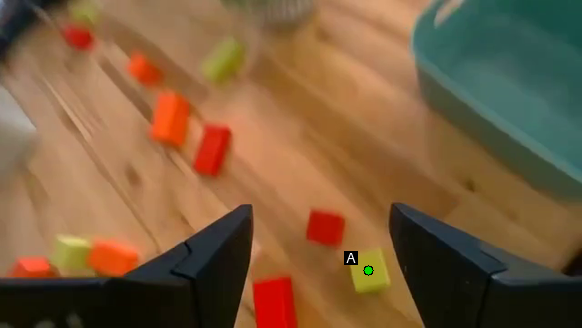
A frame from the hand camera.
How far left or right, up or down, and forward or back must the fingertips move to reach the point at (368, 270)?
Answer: Right 4.9 centimetres, down 11.4 centimetres and forward 10.5 centimetres.
